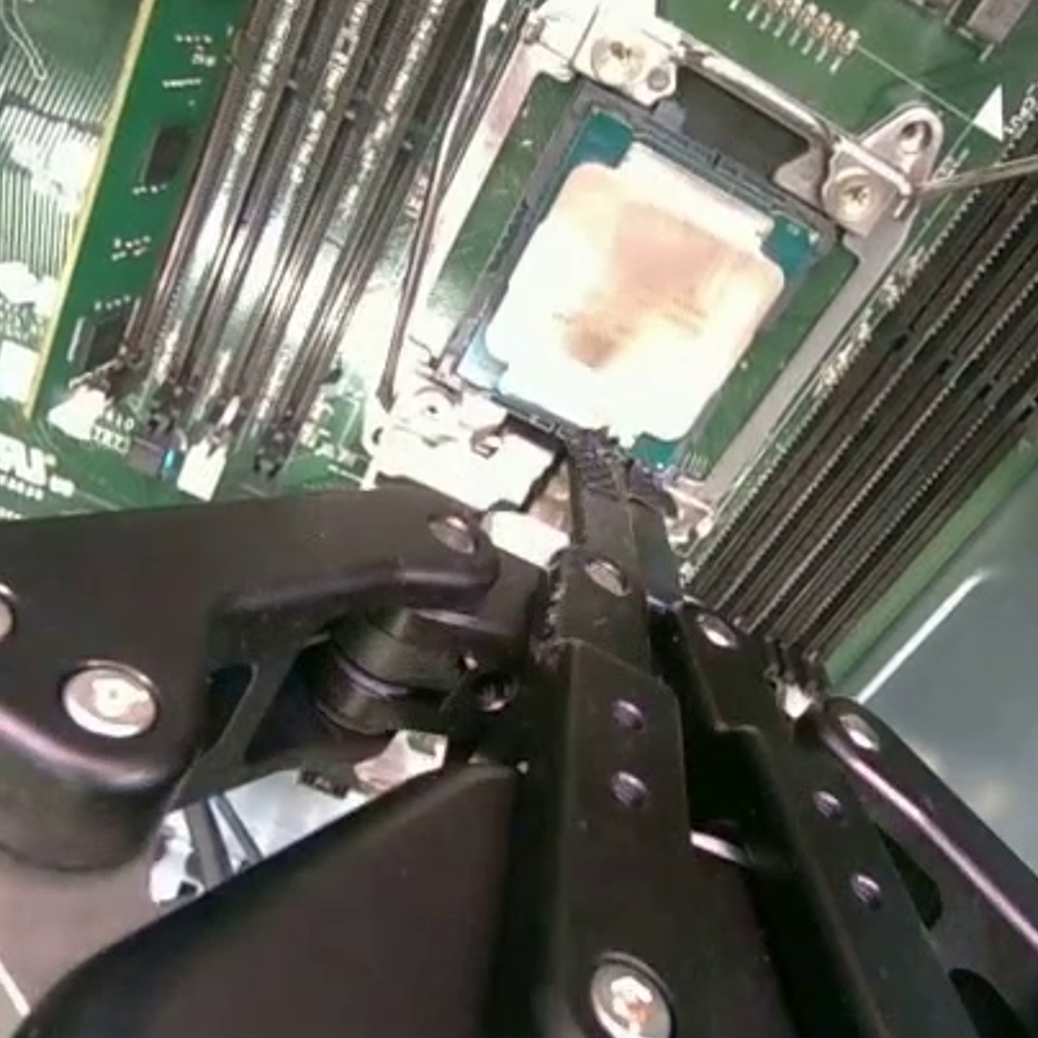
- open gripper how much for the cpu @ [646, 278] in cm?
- 4.5 cm.
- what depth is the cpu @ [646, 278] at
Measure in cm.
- 17.7 cm.
